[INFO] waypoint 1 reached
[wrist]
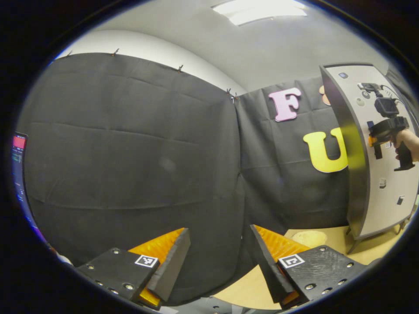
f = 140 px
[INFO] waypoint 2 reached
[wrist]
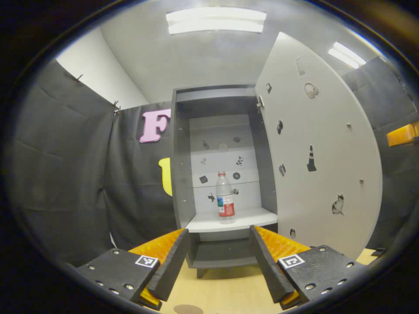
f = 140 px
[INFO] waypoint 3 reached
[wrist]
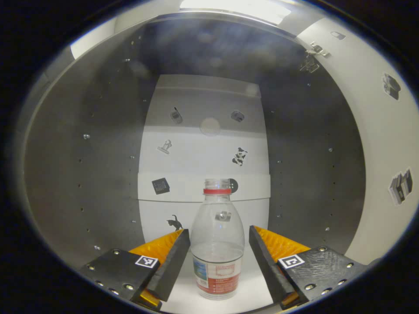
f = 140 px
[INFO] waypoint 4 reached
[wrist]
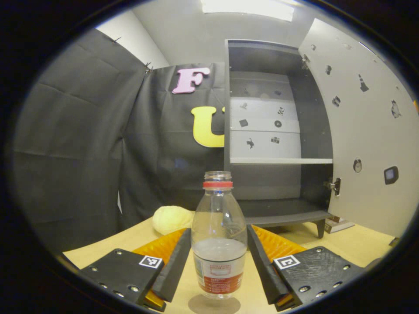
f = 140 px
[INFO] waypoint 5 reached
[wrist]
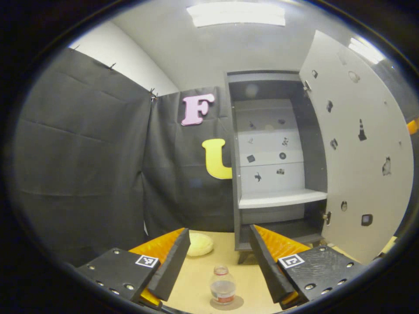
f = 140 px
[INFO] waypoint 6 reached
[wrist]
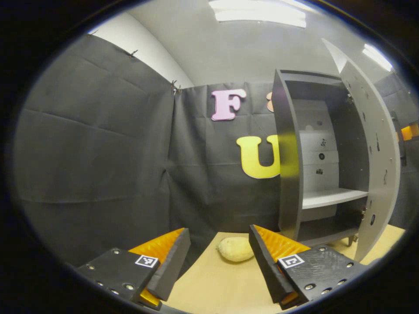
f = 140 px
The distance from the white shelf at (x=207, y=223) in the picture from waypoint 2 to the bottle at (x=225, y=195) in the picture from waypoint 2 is 16.0 centimetres.
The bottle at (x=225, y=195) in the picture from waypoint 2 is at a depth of 50.3 centimetres.
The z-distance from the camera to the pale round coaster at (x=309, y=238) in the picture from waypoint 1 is 41.6 centimetres.
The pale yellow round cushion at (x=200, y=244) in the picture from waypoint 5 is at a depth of 54.2 centimetres.
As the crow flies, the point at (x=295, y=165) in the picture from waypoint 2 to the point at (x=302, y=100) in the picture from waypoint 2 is 19.4 centimetres.
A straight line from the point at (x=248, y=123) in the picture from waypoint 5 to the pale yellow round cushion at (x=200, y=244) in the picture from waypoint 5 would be 79.1 centimetres long.
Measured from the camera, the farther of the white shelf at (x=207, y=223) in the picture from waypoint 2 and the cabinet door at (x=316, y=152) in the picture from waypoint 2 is the white shelf.
